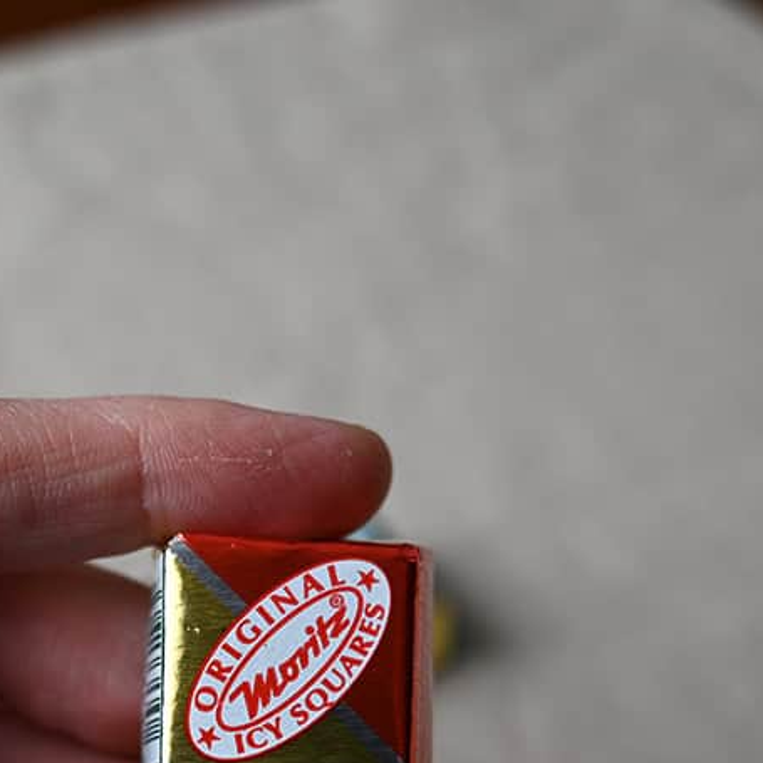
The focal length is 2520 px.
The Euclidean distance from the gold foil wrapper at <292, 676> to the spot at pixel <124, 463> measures 0.033 metres.
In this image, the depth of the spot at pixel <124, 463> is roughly 0.270 metres.
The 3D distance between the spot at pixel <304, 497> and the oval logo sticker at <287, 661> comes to 0.027 metres.
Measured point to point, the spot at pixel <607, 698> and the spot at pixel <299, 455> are 0.077 metres apart.
